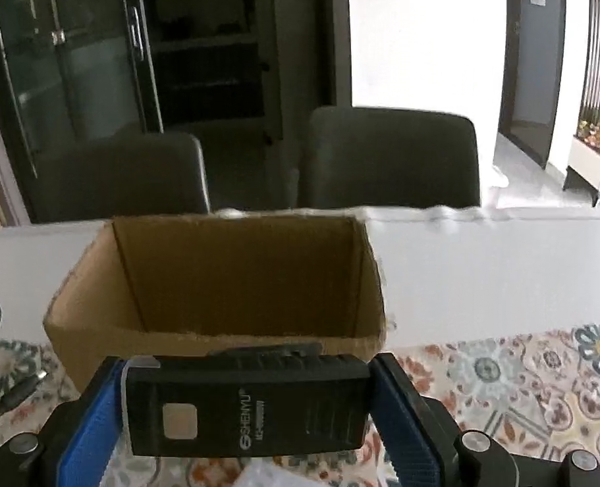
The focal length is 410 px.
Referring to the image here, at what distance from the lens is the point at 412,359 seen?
0.41 metres

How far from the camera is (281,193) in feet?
6.02

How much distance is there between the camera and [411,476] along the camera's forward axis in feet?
0.26

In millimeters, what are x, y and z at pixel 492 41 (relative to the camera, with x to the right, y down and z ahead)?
(734, -742, 1250)

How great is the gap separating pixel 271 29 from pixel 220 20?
222mm

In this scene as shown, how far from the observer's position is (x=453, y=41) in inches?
49.50

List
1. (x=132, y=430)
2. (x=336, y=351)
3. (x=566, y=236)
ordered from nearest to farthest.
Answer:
(x=132, y=430) < (x=336, y=351) < (x=566, y=236)

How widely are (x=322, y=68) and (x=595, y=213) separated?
1.16 m

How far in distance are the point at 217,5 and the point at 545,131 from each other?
2.72 metres

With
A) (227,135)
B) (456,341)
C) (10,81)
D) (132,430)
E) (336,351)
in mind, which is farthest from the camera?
(227,135)

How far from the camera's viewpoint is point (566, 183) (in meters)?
2.42

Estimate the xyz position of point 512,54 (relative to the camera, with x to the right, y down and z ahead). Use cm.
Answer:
(201.3, -172.2, 308.9)

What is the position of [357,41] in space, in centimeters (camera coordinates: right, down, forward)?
(21.3, -68.5, 125.3)

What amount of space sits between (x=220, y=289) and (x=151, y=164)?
39.0 centimetres

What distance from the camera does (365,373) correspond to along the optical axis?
0.11m

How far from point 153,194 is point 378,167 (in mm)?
444

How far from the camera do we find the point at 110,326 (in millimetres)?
347

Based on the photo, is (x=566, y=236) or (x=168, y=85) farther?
(x=168, y=85)

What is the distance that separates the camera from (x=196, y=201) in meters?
0.69

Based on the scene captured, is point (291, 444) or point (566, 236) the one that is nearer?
point (291, 444)

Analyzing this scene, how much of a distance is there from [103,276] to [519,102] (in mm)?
3886

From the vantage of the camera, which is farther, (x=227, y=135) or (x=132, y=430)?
(x=227, y=135)

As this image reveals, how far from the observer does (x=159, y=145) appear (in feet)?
2.22
